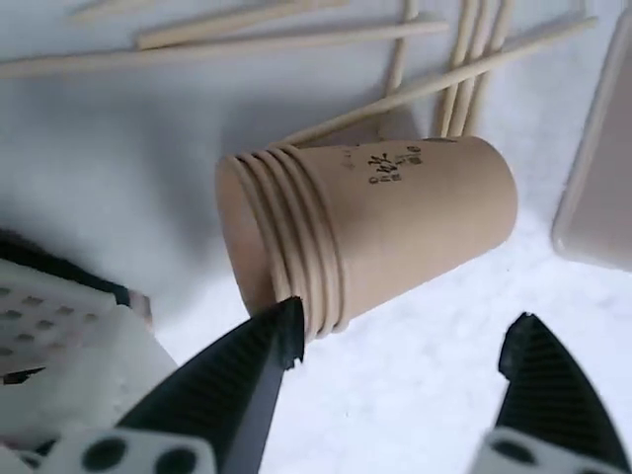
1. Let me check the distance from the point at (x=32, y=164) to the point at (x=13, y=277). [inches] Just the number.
1.7
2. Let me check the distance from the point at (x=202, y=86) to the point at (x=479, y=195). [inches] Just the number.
4.7
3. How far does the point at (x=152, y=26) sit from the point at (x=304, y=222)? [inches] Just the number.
4.2
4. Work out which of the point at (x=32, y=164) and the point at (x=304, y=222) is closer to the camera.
point at (x=304, y=222)
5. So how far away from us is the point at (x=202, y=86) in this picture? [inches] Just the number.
7.3
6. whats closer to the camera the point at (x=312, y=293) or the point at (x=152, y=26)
point at (x=312, y=293)
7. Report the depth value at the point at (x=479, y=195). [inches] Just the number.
6.6
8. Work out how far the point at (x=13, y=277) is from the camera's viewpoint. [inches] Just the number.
6.4
